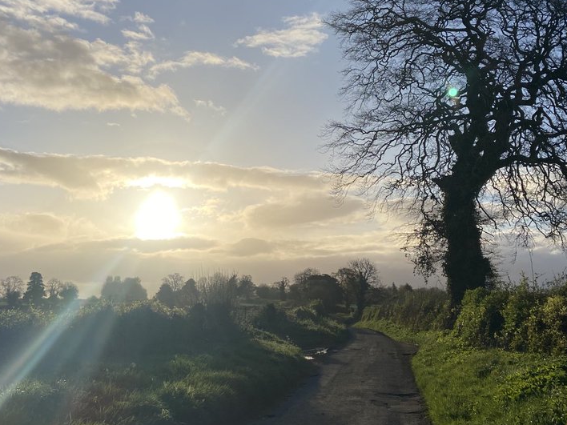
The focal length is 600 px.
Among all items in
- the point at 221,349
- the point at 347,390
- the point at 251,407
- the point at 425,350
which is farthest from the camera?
the point at 425,350

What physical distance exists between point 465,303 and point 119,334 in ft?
43.4

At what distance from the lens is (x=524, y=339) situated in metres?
17.5

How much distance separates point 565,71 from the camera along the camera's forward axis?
21879 millimetres

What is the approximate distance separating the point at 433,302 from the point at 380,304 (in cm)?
3518

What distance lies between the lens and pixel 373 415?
13299 mm

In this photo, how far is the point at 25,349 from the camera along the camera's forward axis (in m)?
16.6

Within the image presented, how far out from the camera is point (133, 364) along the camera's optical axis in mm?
15852

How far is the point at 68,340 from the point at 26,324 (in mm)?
1342

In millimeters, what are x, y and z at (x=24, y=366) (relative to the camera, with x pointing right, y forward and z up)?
(-6233, 15095, -3667)

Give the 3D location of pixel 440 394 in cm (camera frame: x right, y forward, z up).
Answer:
(364, 1415, -418)

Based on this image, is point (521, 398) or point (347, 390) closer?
point (521, 398)

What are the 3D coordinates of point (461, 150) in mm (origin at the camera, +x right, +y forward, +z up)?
(7038, 23338, 2444)

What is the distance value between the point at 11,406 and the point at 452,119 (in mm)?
18729

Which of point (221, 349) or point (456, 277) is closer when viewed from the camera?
point (221, 349)

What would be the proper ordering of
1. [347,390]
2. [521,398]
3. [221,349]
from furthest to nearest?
[221,349] > [347,390] > [521,398]

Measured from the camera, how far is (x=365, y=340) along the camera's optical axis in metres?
38.5

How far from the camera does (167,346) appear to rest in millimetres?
20936

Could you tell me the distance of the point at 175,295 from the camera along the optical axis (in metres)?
35.4

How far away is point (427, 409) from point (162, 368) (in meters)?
6.59

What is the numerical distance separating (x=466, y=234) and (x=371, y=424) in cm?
1369

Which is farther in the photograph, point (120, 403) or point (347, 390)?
point (347, 390)

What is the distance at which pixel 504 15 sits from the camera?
22.5m
